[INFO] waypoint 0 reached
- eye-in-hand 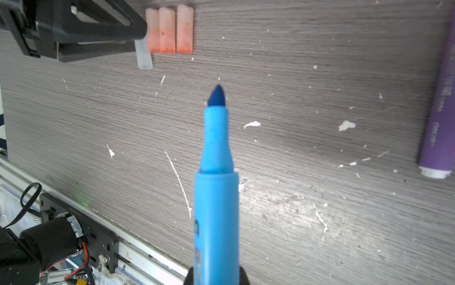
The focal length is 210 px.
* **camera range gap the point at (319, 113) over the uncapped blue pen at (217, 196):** 110 millimetres
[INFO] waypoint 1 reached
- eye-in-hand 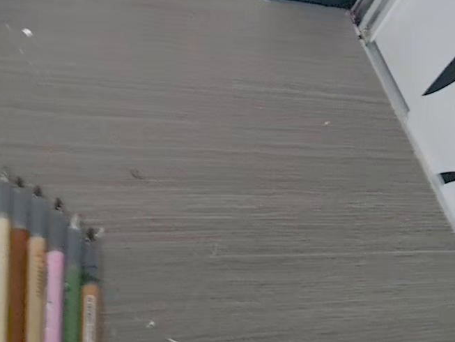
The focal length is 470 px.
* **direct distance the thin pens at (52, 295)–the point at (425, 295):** 291 millimetres
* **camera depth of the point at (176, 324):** 320 millimetres
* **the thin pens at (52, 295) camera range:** 297 millimetres
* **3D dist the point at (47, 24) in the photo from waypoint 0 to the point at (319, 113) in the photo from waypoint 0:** 216 millimetres
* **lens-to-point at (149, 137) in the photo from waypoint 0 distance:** 253 millimetres
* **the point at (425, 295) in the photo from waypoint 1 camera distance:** 397 millimetres
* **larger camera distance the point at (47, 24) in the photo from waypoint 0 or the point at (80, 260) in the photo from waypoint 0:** the point at (80, 260) in the photo from waypoint 0
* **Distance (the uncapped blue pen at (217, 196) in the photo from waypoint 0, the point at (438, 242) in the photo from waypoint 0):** 183 millimetres
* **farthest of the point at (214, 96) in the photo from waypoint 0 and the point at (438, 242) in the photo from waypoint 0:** the point at (438, 242) in the photo from waypoint 0
